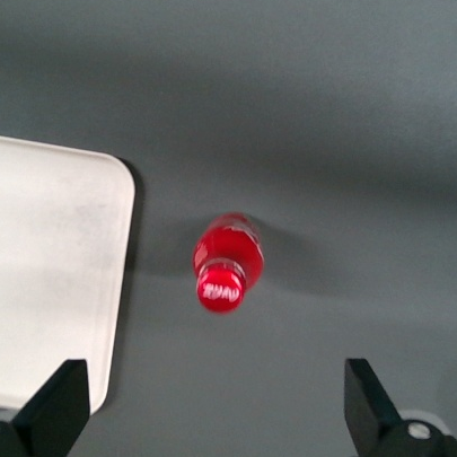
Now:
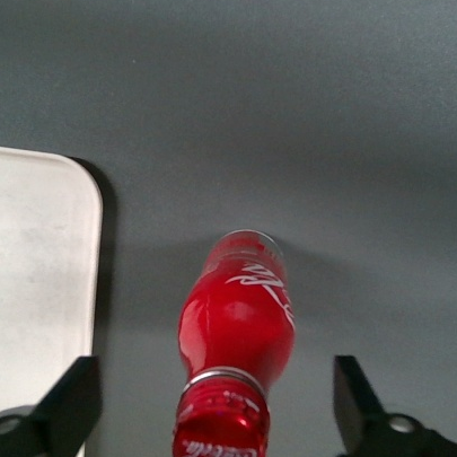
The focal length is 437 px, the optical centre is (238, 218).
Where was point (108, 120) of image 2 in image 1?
[142, 131]
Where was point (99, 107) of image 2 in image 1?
[136, 123]
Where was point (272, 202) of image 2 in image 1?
[253, 193]
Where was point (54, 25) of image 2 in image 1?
[107, 65]
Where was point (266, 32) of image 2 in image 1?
[253, 77]
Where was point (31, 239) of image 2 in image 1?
[81, 214]
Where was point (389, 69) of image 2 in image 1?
[335, 105]
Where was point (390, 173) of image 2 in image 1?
[335, 175]
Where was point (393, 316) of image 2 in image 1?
[336, 276]
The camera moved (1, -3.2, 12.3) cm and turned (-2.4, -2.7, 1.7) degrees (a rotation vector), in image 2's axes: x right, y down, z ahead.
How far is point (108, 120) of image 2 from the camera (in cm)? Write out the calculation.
Match in image 1: (142, 131)
Lens distortion: small
With the camera's turn undone = (142, 131) rotated by (2.4, 2.7, -1.7) degrees = (160, 115)
Disparity in x = 160 - 108 = 52 px
Pixels from centre = 160 - 238 = -78 px
Depth = (focal length * move right - pixels from centre * move ahead) / disparity = (437 * 1 - (-78) * 12.3) / 52 = (437 - (-959.4)) / 52 = 1396.4 / 52 = 26.9 cm
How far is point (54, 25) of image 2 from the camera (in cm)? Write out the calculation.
Match in image 1: (107, 65)
Lens distortion: small
With the camera's turn undone = (107, 65) rotated by (2.4, 2.7, -1.7) degrees = (123, 50)
Disparity in x = 123 - 54 = 69 px
Pixels from centre = 123 - 238 = -115 px
Depth = (focal length * move right - pixels from centre * move ahead) / disparity = (437 * 1 - (-115) * 12.3) / 69 = (437 - (-1414.5)) / 69 = 1851.5 / 69 = 26.8 cm
